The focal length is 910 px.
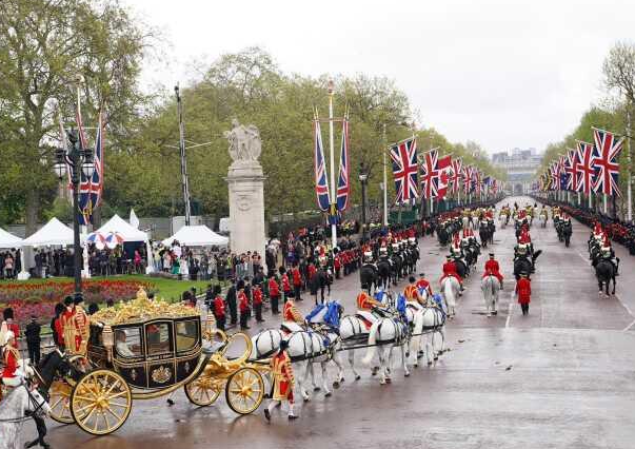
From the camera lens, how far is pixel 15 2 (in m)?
42.5

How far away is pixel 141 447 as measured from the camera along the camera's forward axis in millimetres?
13298

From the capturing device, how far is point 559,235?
188ft

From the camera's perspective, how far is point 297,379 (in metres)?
16.0

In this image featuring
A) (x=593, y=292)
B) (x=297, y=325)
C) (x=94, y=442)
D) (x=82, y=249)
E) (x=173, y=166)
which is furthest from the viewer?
(x=173, y=166)

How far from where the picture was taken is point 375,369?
18.7m

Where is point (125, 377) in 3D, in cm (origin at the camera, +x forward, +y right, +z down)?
(1427, -302, 242)

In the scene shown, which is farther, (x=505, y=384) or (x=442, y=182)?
(x=442, y=182)

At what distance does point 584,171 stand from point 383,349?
129 ft

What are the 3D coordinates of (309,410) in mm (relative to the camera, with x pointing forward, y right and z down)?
(15361, -143, 3151)

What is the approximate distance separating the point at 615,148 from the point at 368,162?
25182 mm

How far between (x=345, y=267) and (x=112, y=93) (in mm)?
15125

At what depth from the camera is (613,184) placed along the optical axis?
1979 inches

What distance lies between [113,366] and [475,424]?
5.69 m

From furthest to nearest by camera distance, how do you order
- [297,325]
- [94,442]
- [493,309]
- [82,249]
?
1. [82,249]
2. [493,309]
3. [297,325]
4. [94,442]

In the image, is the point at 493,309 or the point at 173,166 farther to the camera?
the point at 173,166

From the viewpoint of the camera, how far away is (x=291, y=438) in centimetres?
1350

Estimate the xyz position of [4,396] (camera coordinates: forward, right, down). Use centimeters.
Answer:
(1222, -423, 233)

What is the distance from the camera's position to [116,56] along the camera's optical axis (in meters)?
45.7

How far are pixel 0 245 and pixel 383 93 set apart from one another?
48003 millimetres

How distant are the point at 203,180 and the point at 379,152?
1538 cm

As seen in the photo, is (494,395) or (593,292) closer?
(494,395)

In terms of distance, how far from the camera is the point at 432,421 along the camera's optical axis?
47.0 ft
